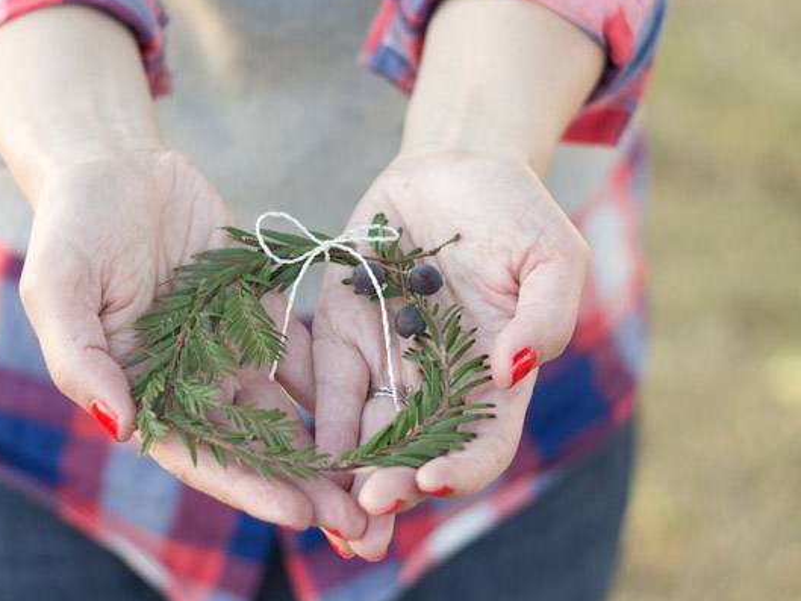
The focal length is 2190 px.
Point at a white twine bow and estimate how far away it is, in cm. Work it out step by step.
Position in the image: (326, 252)
Edge pixels: (279, 209), (402, 404)
Size in pixels = sqrt((402 - 279)^2 + (404 - 209)^2) = 231 px
True size: about 8.8 cm
Depth = focal length * true size / size in pixels = 2190 * 8.8 / 231 = 83.4 cm
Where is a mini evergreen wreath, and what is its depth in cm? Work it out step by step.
Position in the image: (247, 335)
Edge pixels: (135, 353), (483, 356)
Size in pixels = sqrt((483 - 135)^2 + (356 - 353)^2) = 348 px
True size: about 12.6 cm
Depth = focal length * true size / size in pixels = 2190 * 12.6 / 348 = 79.3 cm
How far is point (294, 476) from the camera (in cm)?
76.3
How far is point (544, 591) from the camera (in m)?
0.985
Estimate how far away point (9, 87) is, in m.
0.806
